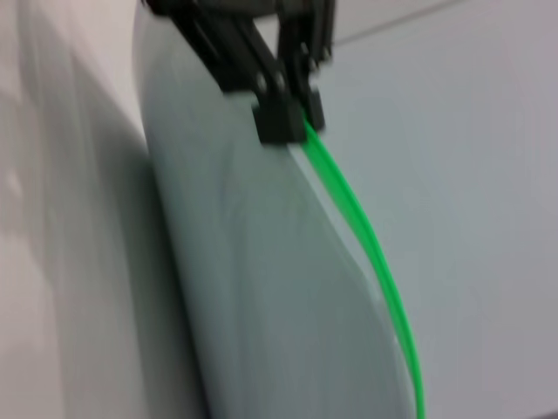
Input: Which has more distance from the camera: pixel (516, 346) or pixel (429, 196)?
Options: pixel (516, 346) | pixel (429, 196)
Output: pixel (429, 196)
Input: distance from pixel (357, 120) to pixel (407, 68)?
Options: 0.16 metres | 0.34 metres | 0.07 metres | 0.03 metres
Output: 0.07 metres
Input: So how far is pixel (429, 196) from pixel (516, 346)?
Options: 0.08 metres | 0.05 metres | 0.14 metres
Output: 0.14 metres
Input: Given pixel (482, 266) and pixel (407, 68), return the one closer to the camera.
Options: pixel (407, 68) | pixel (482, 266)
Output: pixel (482, 266)
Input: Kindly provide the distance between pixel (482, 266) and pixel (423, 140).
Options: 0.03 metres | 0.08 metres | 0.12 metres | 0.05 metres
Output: 0.12 metres
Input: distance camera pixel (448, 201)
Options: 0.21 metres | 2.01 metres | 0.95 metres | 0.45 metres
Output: 0.45 metres
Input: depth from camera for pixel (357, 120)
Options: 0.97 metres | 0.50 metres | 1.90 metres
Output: 0.50 metres
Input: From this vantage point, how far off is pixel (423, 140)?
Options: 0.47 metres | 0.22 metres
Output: 0.47 metres
